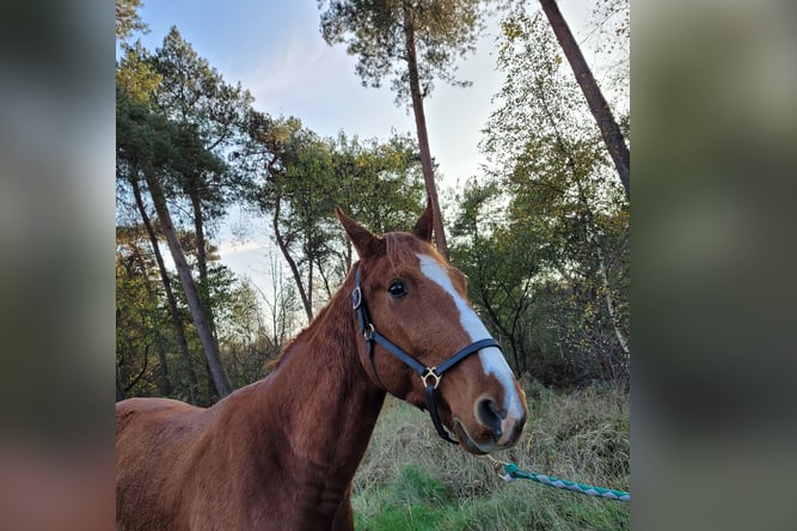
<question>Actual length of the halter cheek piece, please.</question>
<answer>0.4 meters</answer>
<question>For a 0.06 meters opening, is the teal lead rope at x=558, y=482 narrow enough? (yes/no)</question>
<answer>Yes</answer>
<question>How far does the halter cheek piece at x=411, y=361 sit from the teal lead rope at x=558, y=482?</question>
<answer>0.5 meters</answer>
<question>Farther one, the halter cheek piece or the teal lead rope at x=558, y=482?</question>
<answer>The teal lead rope</answer>
